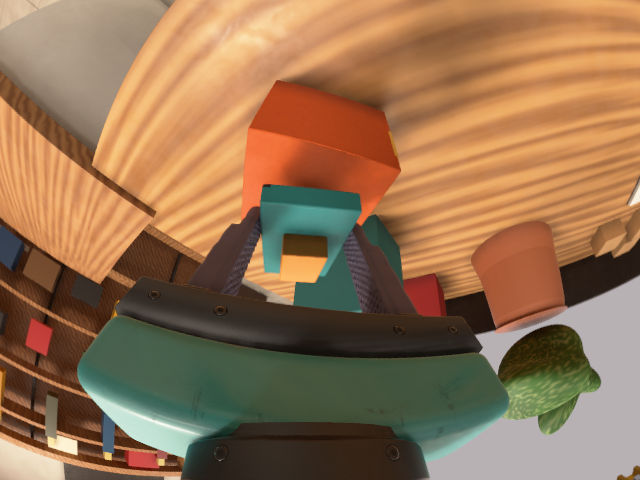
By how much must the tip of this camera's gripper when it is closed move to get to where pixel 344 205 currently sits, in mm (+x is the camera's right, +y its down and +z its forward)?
(30, -12, -44)

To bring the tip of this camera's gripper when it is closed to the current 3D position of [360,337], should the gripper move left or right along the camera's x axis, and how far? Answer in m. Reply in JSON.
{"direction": "right", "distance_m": 0.026}

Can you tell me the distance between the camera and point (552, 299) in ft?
1.099

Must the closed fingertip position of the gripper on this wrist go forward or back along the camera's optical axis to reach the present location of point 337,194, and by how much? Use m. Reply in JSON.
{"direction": "back", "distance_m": 0.040}

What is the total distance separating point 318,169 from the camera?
21.3cm

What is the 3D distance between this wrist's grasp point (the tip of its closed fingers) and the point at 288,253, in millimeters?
38

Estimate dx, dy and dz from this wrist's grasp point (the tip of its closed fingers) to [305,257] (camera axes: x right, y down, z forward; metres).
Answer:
(0.003, 0.024, -0.028)

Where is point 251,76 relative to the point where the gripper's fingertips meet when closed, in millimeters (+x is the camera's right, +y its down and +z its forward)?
(-69, -185, 30)

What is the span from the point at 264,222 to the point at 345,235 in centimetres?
6.4

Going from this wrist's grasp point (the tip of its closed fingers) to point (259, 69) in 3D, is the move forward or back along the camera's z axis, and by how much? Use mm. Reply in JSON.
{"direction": "forward", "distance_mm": 22}

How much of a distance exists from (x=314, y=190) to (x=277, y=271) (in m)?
0.125

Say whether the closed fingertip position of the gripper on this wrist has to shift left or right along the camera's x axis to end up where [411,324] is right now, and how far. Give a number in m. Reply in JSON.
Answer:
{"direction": "right", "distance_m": 0.046}

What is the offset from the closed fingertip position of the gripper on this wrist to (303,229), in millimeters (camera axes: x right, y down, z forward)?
(1, 3, -25)

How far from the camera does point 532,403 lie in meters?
0.276

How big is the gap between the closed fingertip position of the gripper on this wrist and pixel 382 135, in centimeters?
12.8

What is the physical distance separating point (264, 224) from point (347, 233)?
6.4 centimetres

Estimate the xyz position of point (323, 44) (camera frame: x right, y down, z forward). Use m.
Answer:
(0.004, -0.212, 0.203)

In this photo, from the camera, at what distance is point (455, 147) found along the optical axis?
0.984 feet

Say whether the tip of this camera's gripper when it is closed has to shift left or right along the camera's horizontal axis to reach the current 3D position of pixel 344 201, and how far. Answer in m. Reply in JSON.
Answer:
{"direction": "right", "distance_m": 0.030}

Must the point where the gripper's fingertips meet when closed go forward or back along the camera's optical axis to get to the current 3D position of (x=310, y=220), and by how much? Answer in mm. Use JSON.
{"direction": "back", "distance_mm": 36}
